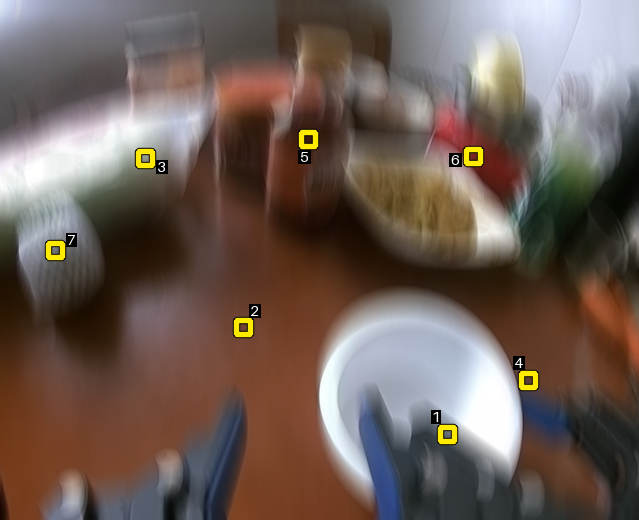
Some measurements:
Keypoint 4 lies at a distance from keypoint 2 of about 0.220 m.
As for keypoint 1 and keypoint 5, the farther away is keypoint 5.
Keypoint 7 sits 0.163 m from the camera.
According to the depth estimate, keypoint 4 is 0.218 m from the camera.
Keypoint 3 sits 0.216 m from the camera.
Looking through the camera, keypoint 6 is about 0.355 m away.
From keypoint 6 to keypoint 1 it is 0.331 m.
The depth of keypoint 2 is 0.211 m.
